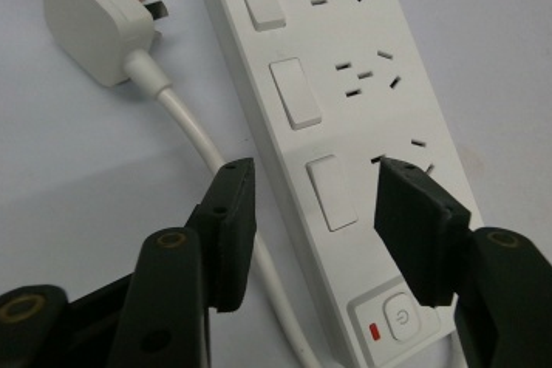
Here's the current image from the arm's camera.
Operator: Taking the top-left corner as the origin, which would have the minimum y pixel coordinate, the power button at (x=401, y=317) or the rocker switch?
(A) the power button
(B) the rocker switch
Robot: B
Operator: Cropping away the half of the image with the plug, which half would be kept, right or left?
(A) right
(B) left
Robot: A
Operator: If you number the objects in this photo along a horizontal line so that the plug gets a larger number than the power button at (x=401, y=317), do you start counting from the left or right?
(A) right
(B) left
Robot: A
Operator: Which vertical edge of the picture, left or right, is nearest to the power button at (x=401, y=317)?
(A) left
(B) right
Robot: B
